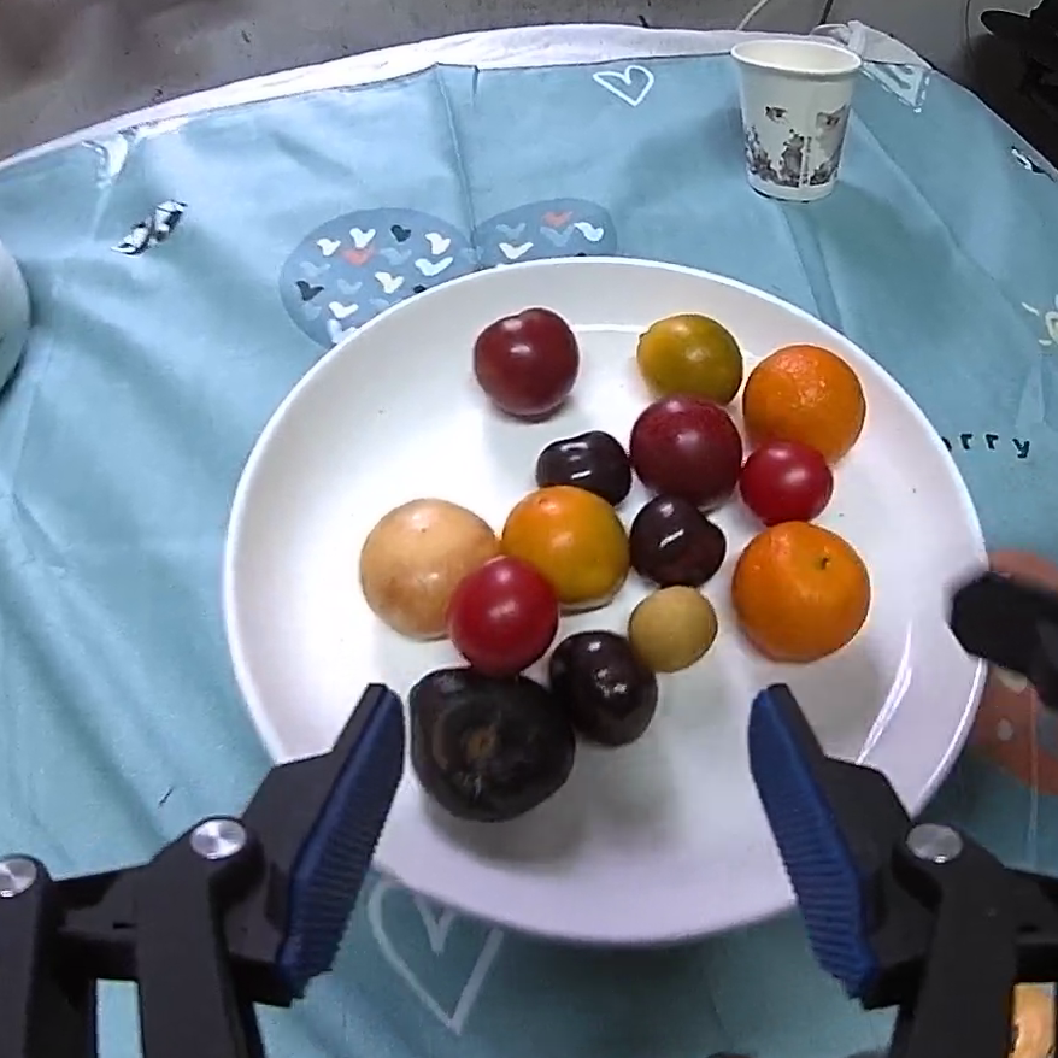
does moving the paper cup to the big dark fruit seen at x=491, y=744 mean bringing it closer to the camera or farther from the camera?
[A] closer
[B] farther
[A] closer
The paper cup stays where it is. Does the big dark fruit seen at x=491, y=744 need to be moved left or right to reach it?
[A] right
[B] left
[A] right
Keeping the white plate seen at x=307, y=491 where it is, which way must the big dark fruit seen at x=491, y=744 be moved to reach it, right or left?
[A] left
[B] right
[A] left
Does one of the fruits measure narrower than 5.7 cm?
[A] Yes
[B] No
[A] Yes
Vertical direction only, in the image: which way is the big dark fruit seen at x=491, y=744 from the white plate seen at x=307, y=491, up or down?
[A] up
[B] down
[B] down
To put the big dark fruit seen at x=491, y=744 at the fruits, which way in the frame must it move? Choose up or down.
[A] up
[B] down
[A] up
I'm trying to figure out the layout here. Is the white plate seen at x=307, y=491 on the left or the right of the fruits in the photo?
[A] right
[B] left
[B] left
relative to the paper cup, is the big dark fruit seen at x=491, y=744 down or up in the photo
[A] up
[B] down
[B] down
